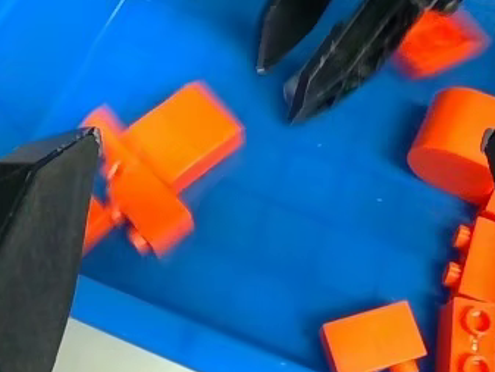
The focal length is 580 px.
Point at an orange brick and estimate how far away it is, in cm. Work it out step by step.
Position in the image: (379, 338)
Edges: (330, 361), (418, 334)
Size in pixels = sqrt((418 - 330)^2 + (361 - 334)^2) = 92 px
Physical size ≈ 2.9 cm
Distance from the camera = focal length * physical size / size in pixels = 580 * 2.9 / 92 = 18.3 cm
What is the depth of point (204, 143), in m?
0.211
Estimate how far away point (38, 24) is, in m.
0.219
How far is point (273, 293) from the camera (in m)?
0.201
